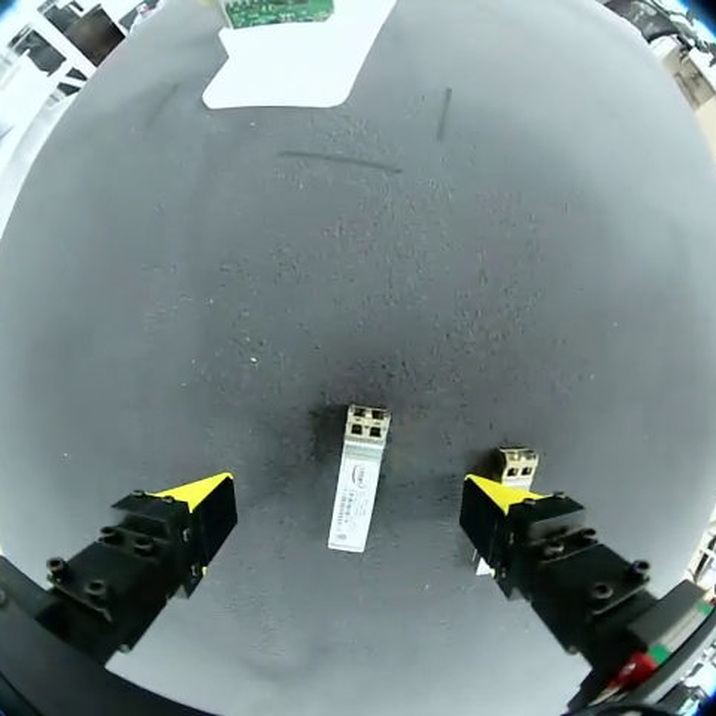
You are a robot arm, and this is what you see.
- lens-to-optical module at <357, 478> distance: 0.10 metres
